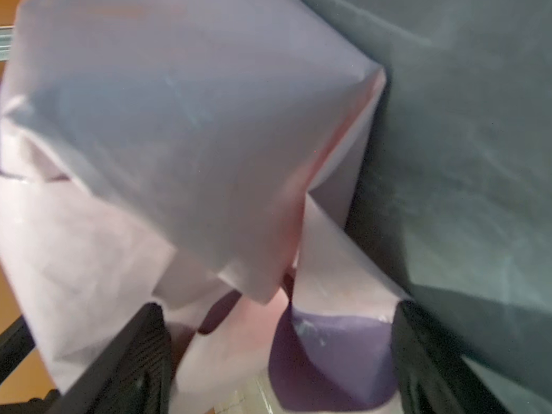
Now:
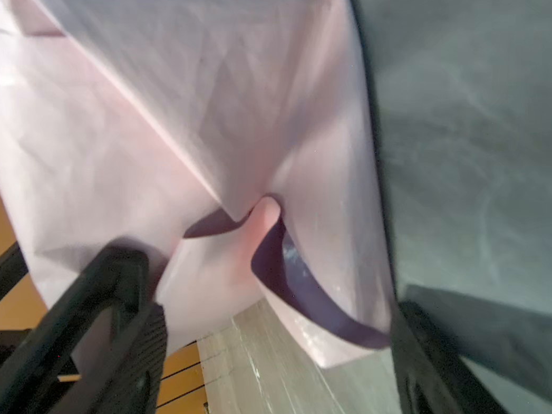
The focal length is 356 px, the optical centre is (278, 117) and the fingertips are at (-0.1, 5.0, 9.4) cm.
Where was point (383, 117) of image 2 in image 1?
[395, 164]
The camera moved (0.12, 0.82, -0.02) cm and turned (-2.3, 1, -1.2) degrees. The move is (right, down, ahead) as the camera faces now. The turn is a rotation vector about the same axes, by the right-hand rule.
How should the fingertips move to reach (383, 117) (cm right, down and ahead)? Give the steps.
Match in image 1: (395, 164)
Lens distortion: small, but non-square pixels can throw off triangulation
Depth by eye ≈ 9.2 cm
Right of the camera = (x - centre x) · depth / focal length = (383 - 278) · 9.2 / 356 = 2.7 cm
Down from the camera = (y - centre y) · depth / focal length = (117 - 117) · 9.2 / 356 = 0.0 cm
From the fingertips = (right, down, depth) - fingertips = (2.7, 0.0, 9.2) - (-0.1, 5.0, 9.4) = (2.8, -5.0, -0.2) cm
Between the fingers? no
